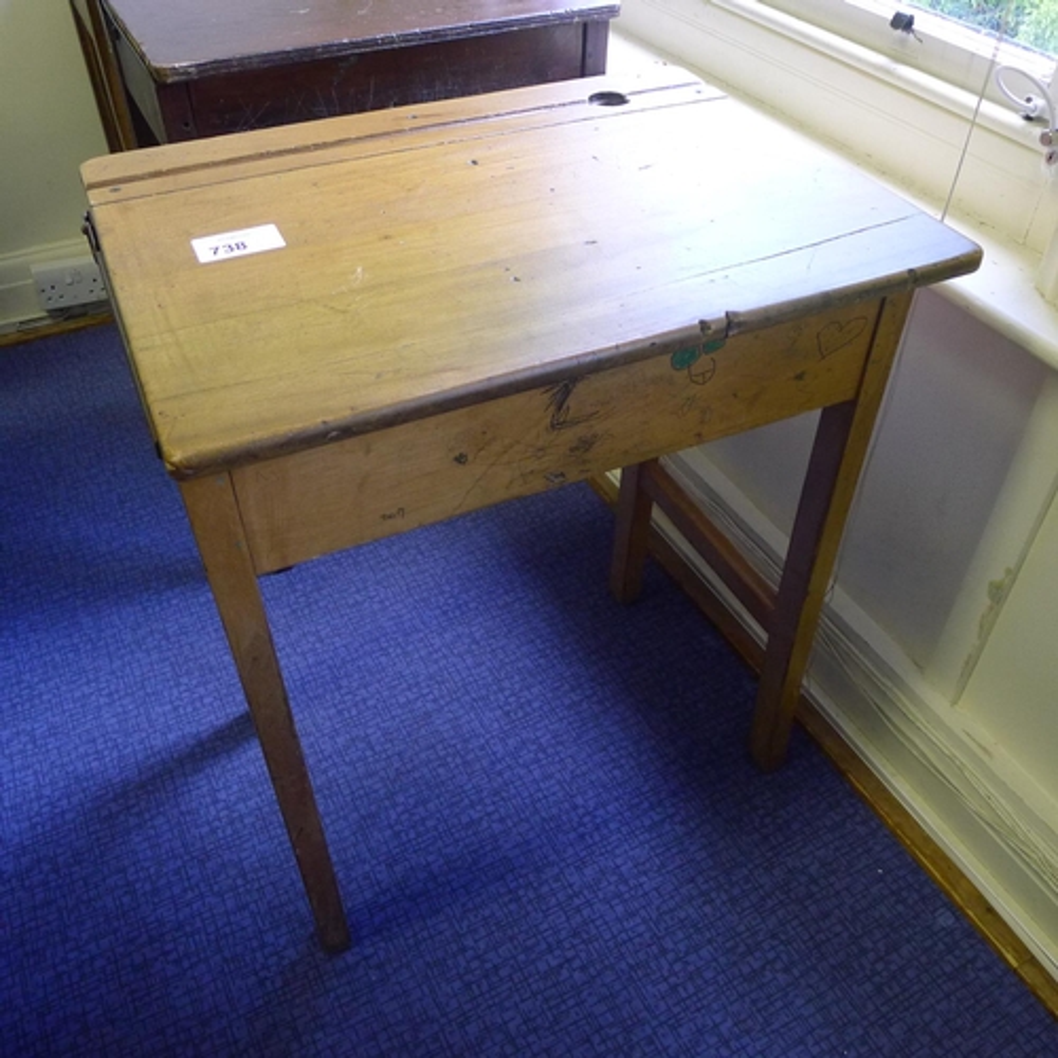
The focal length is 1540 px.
how long is the desk lid at 477,254 actually, not in the image
Report lengths in cm.
=> 69cm
The white paper label at 238,244 — real length? Report lengths in cm.
=> 7cm
Give me the depth of the white paper label at 238,244. Report lengths in cm.
=> 126cm
